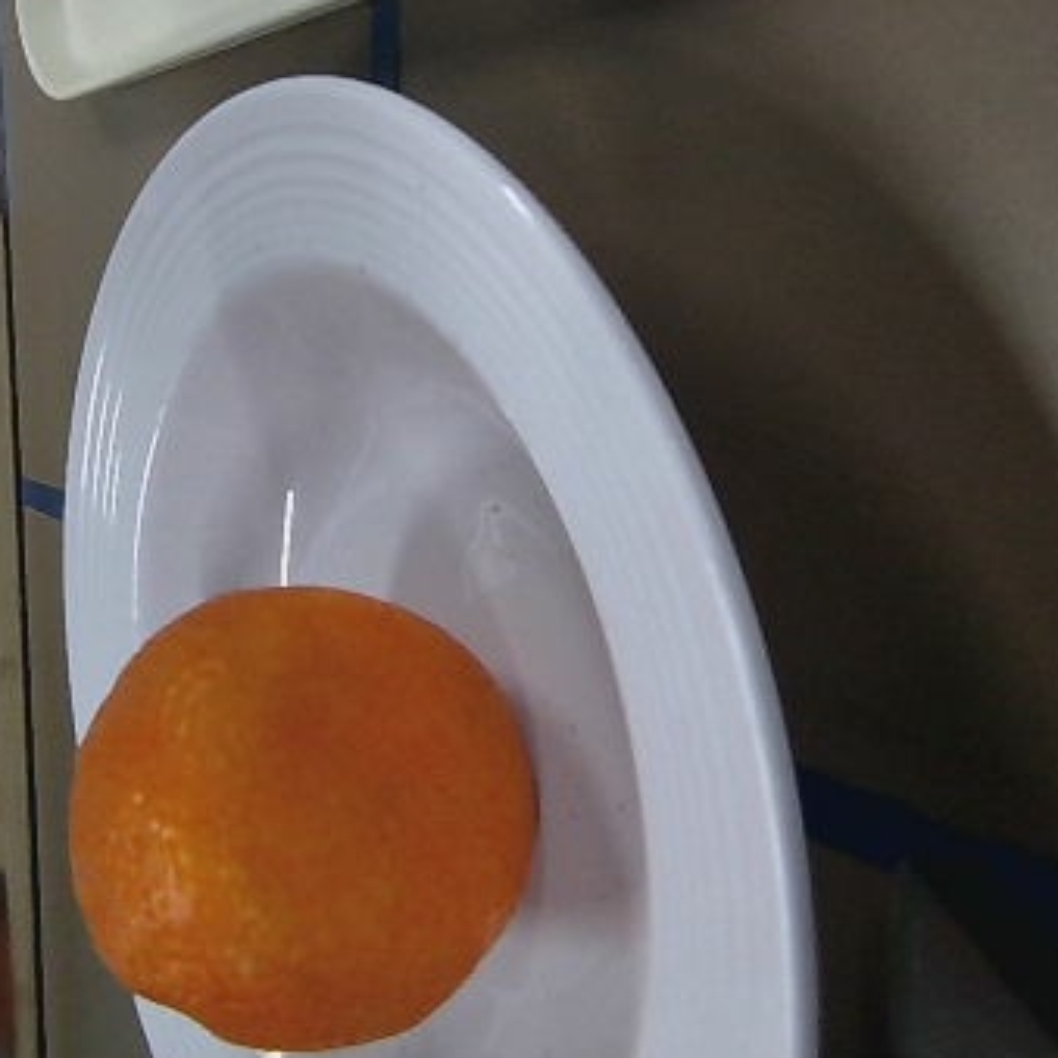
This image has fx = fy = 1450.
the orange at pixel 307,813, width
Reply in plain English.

The physical width of the orange at pixel 307,813 comes out to 70 mm.

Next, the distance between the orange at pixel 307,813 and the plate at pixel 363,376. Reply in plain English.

distance from the orange at pixel 307,813 to the plate at pixel 363,376 is roughly 82 mm

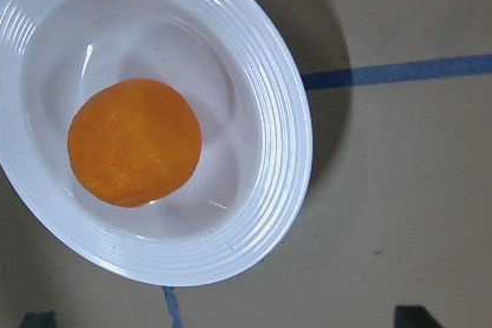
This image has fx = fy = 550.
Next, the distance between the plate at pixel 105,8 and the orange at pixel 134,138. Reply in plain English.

distance from the plate at pixel 105,8 to the orange at pixel 134,138 is roughly 85 mm

